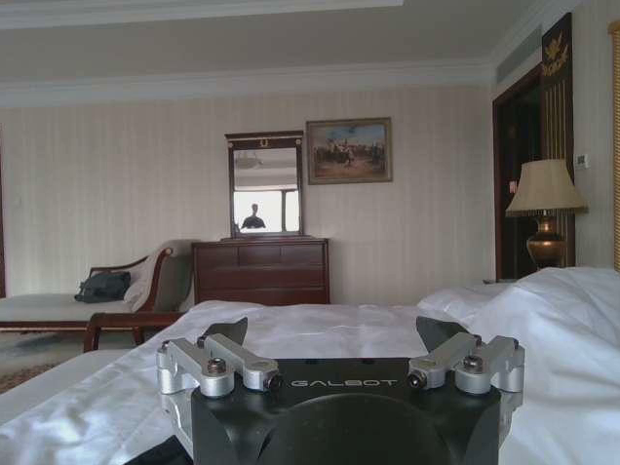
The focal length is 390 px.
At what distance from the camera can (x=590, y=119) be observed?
2214 mm

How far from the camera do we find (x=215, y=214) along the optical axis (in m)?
3.711

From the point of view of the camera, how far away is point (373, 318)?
1396mm

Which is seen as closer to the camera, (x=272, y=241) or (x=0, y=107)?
(x=272, y=241)

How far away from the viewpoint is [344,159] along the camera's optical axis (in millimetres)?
3632

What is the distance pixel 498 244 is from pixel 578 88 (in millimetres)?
1500

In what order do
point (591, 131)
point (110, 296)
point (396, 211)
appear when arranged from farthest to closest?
point (396, 211), point (110, 296), point (591, 131)

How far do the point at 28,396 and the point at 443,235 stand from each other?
127.55 inches

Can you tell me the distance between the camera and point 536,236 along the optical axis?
90.80 inches

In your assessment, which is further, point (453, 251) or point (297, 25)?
point (453, 251)

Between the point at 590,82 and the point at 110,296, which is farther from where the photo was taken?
the point at 110,296

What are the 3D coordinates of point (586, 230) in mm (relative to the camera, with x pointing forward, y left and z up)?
(2256, -1641, 11)

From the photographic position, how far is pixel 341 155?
363.3 cm

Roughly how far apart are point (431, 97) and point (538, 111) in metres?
0.915

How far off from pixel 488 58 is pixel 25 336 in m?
5.004

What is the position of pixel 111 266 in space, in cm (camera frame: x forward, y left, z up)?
(376.7, 195.2, -33.7)

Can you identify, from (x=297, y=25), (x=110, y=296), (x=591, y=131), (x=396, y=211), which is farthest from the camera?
(x=396, y=211)

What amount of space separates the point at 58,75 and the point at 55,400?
12.667 feet

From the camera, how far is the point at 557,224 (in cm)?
231.5

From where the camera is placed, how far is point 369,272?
363.5 centimetres

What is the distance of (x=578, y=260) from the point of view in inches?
91.39

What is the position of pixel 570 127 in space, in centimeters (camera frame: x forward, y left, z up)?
(238.7, -163.3, 66.0)

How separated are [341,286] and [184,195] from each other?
1748 mm
